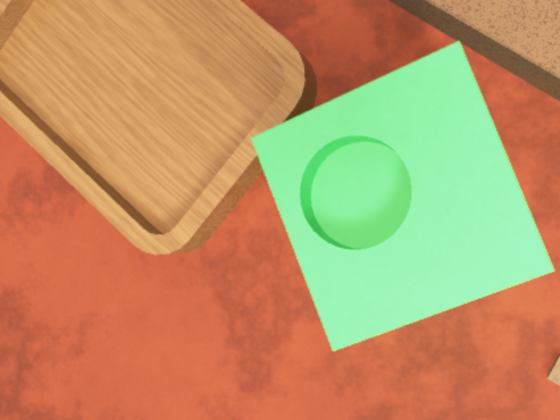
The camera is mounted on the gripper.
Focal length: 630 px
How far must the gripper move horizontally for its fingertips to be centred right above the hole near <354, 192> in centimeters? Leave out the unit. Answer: 5.4
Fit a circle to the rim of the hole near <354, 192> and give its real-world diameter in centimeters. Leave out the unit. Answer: 3.6
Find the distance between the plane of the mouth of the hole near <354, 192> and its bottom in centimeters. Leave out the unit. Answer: 1.4
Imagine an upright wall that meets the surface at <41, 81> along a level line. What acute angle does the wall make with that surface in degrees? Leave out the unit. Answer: 90
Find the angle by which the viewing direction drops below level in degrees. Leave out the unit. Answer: 72
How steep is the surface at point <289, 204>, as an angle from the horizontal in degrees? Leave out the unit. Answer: 0
